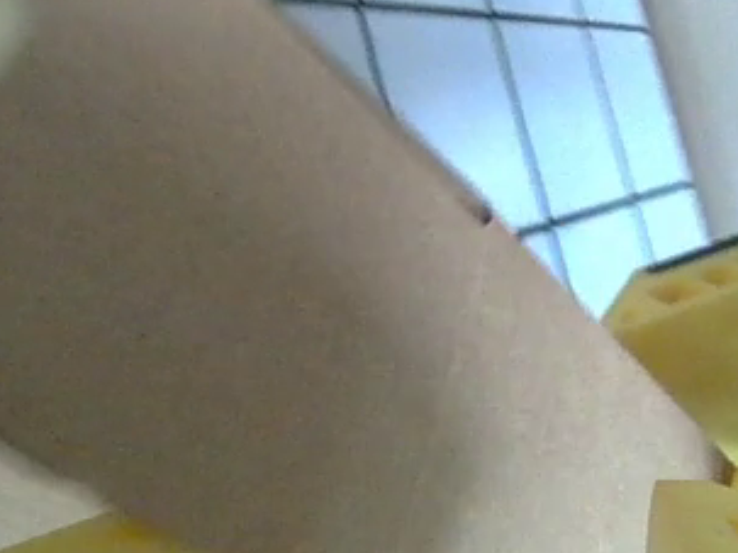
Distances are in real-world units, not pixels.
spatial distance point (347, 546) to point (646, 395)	6.0 centimeters.
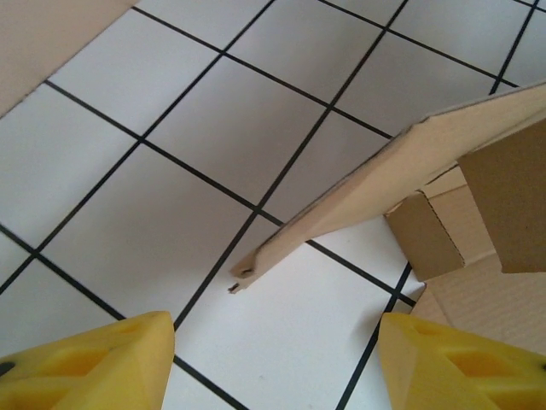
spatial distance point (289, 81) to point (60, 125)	17.4 centimeters.
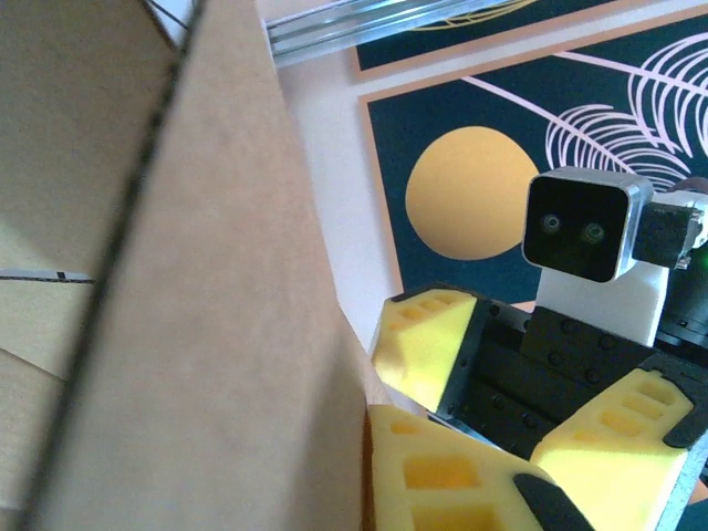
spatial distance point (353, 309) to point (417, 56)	35.4 centimeters.
